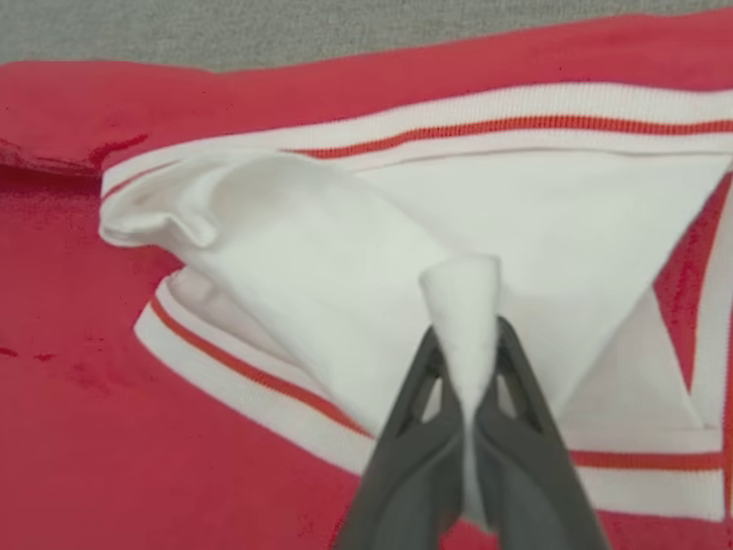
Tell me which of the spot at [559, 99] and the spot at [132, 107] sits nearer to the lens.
spot at [559, 99]
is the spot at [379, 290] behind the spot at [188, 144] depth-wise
No
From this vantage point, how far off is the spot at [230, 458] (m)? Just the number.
0.179
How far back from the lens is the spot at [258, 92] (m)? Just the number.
0.196
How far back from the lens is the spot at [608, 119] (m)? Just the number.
0.139
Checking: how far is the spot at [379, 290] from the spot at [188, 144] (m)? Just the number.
0.079
